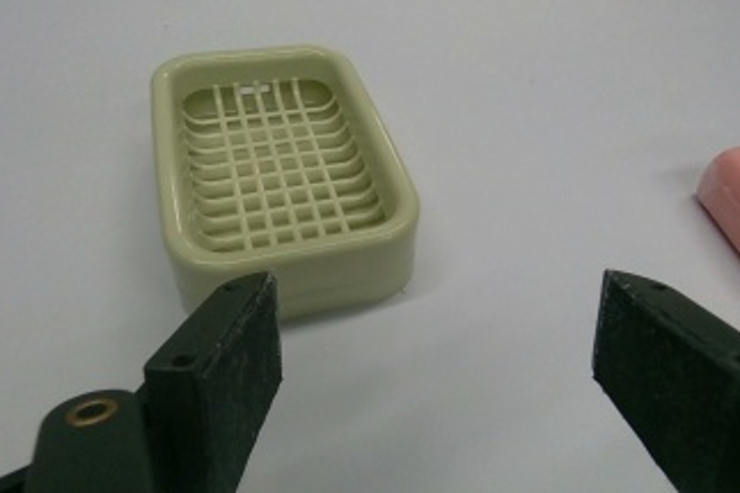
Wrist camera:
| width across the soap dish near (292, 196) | 0.084m |
